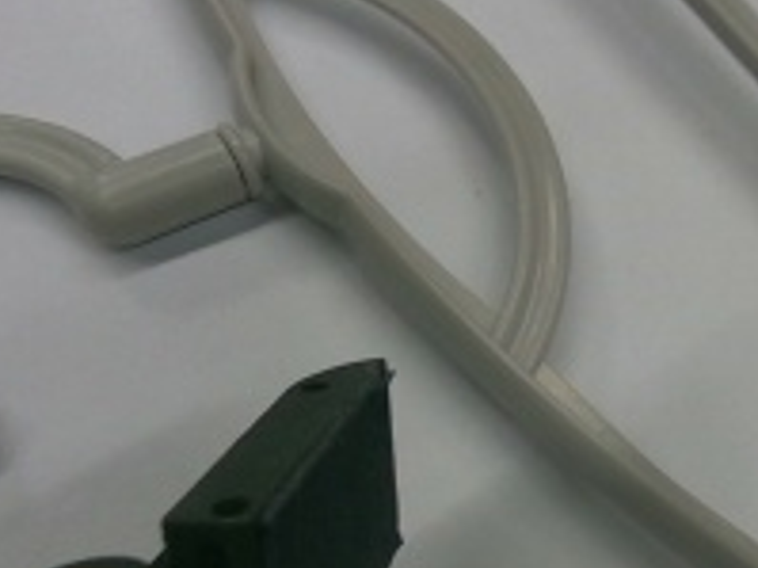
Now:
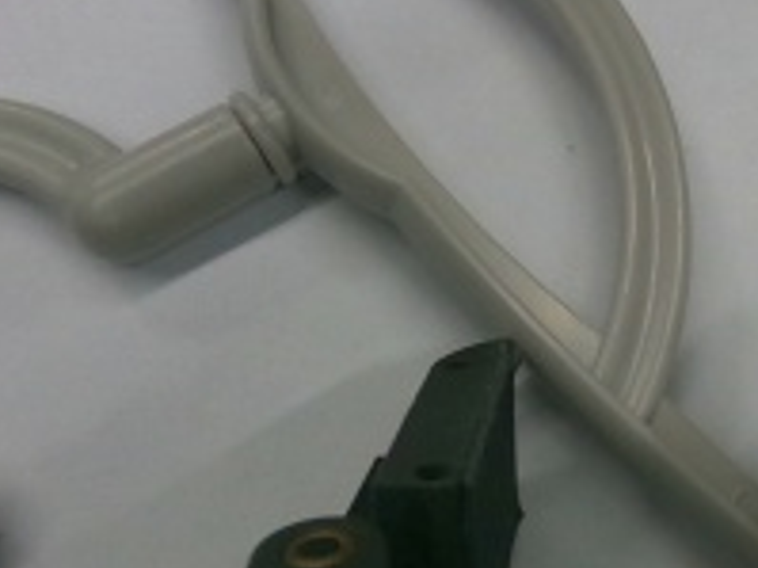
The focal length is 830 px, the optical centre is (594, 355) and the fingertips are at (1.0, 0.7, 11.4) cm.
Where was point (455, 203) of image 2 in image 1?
[388, 220]
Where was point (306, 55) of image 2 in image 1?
[278, 104]
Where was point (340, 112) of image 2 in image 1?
[302, 144]
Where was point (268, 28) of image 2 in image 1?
[250, 82]
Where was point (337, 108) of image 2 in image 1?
[300, 141]
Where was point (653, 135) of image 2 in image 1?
[544, 182]
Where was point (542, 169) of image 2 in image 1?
[458, 206]
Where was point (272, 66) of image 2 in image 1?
[252, 108]
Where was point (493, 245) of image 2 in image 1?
[416, 252]
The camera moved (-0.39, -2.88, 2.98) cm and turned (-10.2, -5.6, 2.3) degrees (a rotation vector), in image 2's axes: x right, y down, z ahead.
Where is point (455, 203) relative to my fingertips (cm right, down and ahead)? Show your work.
Same point in image 1: (388, 220)
Lens distortion: small
Corrected for the turn = (388, 220) rotated by (10.2, 5.6, -2.3) degrees = (457, 74)
Disparity in y = 74 - 203 = -129 px
Pixels from centre = 74 - 355 = -281 px
Depth = (focal length * move down - pixels from centre * move ahead) / disparity = (830 * (-2.88) - (-281) * 2.98) / (-129) = (-2390.4 - (-837.38)) / (-129) = -1553.02 / (-129) = 12.0 cm
Right of the camera = (x - centre x) * depth / focal length = (455 - 594) * 12.0 / 830 = -2.0 cm
Down from the camera = (y - centre y) * depth / focal length = (203 - 355) * 12.0 / 830 = -2.2 cm
Offset = (right, down, depth) - fingertips = (-2.0, -2.2, 12.0) - (1.0, 0.7, 11.4) = (-3.0, -2.9, 0.6) cm
Would closing now pinch that exact spot? no
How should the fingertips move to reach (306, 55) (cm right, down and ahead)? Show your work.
Same point in image 1: (278, 104)
Lens distortion: small
Corrected for the turn = (278, 104) rotated by (10.2, 5.6, -2.3) degrees = (336, -44)
Disparity in y = -44 - 55 = -99 px
Pixels from centre = -44 - 355 = -399 px
Depth = (focal length * move down - pixels from centre * move ahead) / disparity = (830 * (-2.88) - (-399) * 2.98) / (-99) = (-2390.4 - (-1189.02)) / (-99) = -1201.38 / (-99) = 12.1 cm
Right of the camera = (x - centre x) * depth / focal length = (306 - 594) * 12.1 / 830 = -4.2 cm
Down from the camera = (y - centre y) * depth / focal length = (55 - 355) * 12.1 / 830 = -4.4 cm
Offset = (right, down, depth) - fingertips = (-4.2, -4.4, 12.1) - (1.0, 0.7, 11.4) = (-5.2, -5.1, 0.7) cm
Would closing now pinch that exact spot? no
